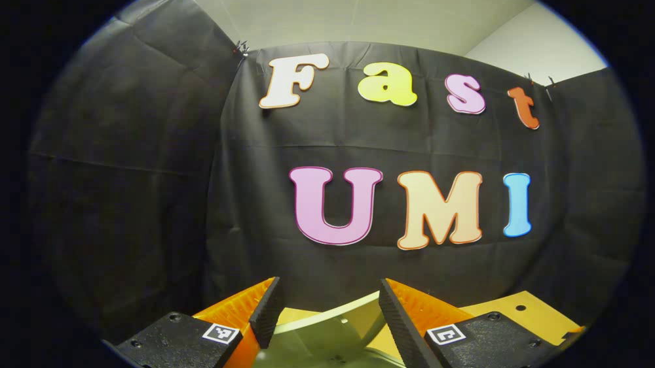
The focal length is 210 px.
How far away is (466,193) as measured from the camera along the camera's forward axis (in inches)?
24.50

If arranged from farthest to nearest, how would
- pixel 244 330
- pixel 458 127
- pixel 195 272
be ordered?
pixel 458 127
pixel 195 272
pixel 244 330

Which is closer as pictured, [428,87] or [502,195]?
[502,195]

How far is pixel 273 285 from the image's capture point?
0.403 feet

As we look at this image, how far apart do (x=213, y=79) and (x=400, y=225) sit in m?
0.94

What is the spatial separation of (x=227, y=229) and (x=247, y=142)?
384 mm

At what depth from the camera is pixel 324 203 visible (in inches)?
26.83

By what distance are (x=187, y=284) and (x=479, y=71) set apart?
63.28 inches

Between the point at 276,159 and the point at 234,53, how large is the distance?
66.5cm

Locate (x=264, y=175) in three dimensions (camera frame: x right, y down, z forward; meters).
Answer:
(-0.221, -0.035, 0.711)

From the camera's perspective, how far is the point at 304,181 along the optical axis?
0.69 m

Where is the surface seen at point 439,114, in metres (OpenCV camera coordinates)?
(0.426, -0.308, 0.670)

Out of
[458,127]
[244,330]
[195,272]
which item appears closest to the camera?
[244,330]

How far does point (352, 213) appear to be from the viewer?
66.7 centimetres

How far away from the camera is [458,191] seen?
2.059 ft

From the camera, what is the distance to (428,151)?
65.9 cm

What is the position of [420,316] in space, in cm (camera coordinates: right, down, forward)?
(4.9, 7.9, 8.0)

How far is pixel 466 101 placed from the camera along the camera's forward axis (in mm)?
662

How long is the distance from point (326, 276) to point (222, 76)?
39.00 inches

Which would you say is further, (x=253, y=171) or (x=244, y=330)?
(x=253, y=171)

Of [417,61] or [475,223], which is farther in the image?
[417,61]

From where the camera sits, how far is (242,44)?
2.489 ft

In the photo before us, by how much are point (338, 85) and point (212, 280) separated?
101.7 cm
